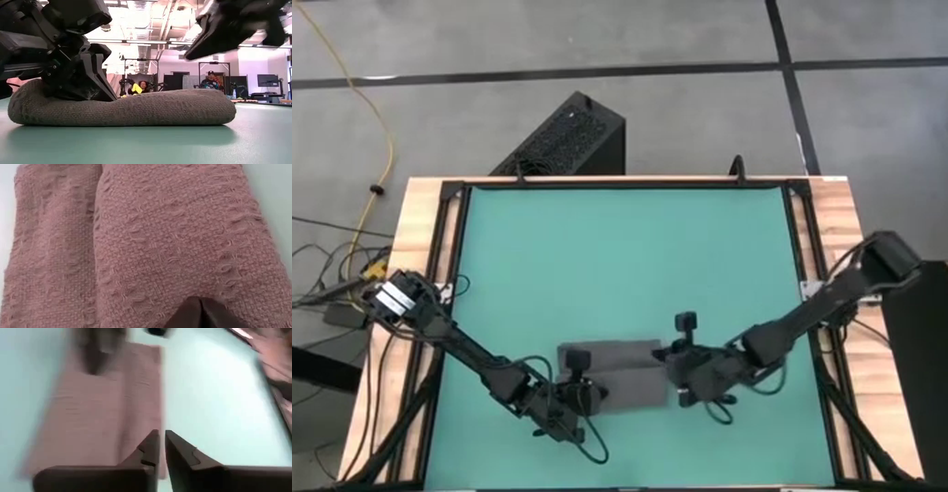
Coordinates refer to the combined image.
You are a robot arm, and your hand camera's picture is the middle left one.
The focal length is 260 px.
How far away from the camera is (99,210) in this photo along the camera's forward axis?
0.488 ft

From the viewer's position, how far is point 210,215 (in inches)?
4.89

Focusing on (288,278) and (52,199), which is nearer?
(288,278)

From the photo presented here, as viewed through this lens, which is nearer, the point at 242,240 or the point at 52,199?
the point at 242,240

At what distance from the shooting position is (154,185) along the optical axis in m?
0.140

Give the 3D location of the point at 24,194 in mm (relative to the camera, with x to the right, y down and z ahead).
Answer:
(-81, -34, 185)

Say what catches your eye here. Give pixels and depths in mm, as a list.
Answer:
- thick roll [182,224]: 127 mm
- flat strip [49,264]: 160 mm

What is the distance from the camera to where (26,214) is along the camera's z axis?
18.1 centimetres

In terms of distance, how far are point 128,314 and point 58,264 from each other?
0.063 m

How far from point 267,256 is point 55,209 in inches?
5.30

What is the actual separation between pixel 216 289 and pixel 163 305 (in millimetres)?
26

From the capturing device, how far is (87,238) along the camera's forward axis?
0.533ft

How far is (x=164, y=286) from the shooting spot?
0.119 metres

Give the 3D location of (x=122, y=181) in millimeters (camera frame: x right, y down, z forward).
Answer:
(-12, -35, 147)

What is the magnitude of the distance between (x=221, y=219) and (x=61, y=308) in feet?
0.325

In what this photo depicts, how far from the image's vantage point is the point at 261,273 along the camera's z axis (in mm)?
106

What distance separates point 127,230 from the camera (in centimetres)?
13.4
